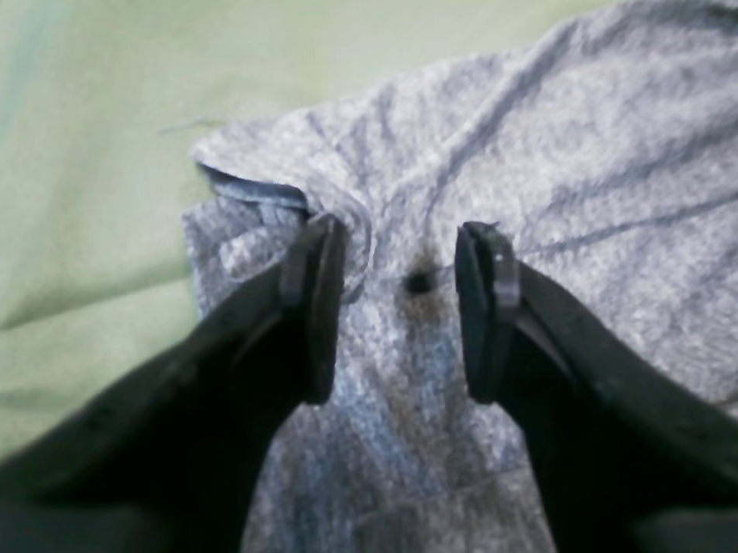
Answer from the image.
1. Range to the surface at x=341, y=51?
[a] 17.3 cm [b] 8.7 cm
a
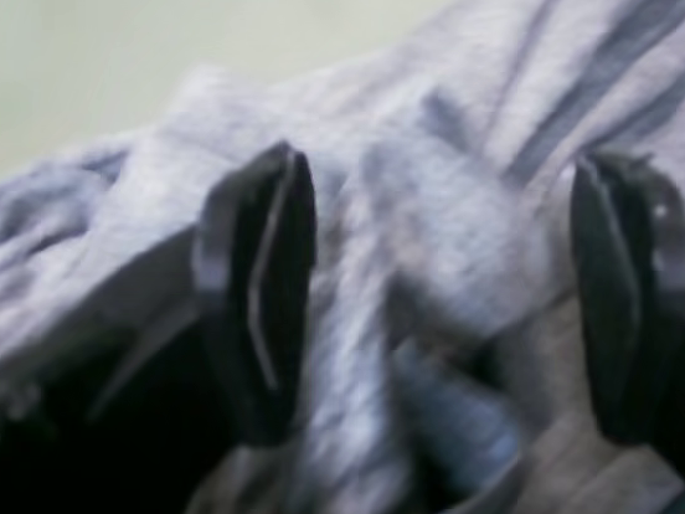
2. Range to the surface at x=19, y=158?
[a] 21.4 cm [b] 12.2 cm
a
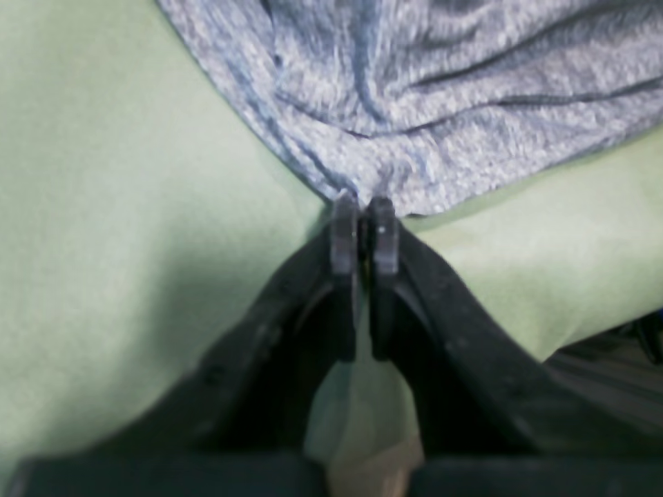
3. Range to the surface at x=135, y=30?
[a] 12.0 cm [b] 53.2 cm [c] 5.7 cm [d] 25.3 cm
a
